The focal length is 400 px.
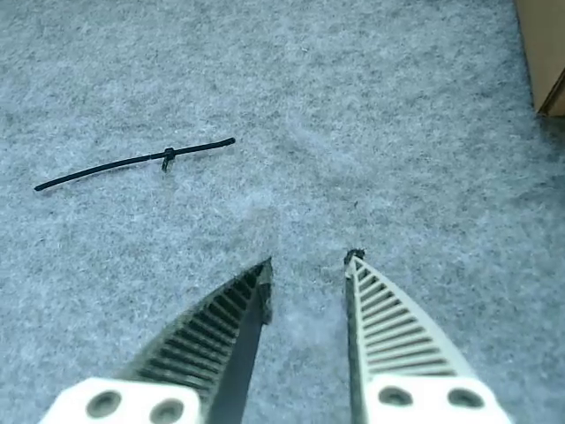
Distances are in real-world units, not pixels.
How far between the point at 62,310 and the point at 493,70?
223 millimetres

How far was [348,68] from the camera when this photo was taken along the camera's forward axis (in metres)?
0.20

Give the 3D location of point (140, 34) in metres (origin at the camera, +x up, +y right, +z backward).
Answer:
(0.106, -0.084, -0.238)

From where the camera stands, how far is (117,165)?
20.3 centimetres

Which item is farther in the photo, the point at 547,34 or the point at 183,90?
the point at 183,90

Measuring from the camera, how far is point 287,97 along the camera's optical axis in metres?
0.20

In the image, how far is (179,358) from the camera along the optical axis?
90 mm

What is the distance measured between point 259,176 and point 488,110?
0.10 metres

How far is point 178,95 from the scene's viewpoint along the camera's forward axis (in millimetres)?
214

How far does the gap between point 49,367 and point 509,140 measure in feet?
0.72

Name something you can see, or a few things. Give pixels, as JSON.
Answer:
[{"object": "thin black cable tie", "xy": [133, 161]}]

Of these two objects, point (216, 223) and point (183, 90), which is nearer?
point (216, 223)

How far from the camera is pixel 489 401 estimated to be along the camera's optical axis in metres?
0.07

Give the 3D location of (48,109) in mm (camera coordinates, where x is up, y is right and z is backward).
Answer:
(59, -136, -232)

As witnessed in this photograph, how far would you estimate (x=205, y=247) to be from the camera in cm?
17.8

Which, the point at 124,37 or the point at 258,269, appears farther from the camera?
the point at 124,37

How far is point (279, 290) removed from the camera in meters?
0.16

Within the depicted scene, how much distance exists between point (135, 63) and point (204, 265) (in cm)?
13.2
